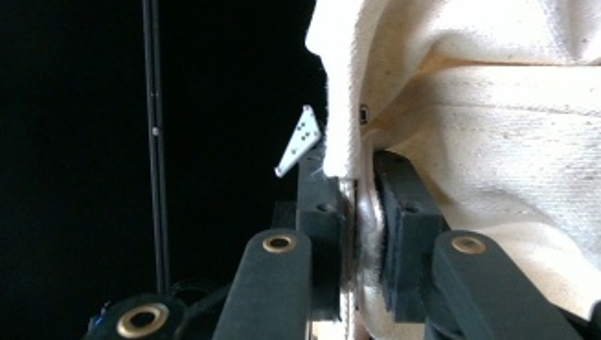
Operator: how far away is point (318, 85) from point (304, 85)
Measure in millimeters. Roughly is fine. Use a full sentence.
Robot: The real-world distance between point (304, 85) and point (318, 85) is approximately 49 mm.
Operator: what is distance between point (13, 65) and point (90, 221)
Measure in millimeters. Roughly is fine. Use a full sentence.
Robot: Measured point to point, point (13, 65) and point (90, 221) are 457 mm apart.
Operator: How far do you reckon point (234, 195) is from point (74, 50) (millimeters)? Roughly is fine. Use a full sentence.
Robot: distance from point (234, 195) to point (74, 50) is roughly 593 mm
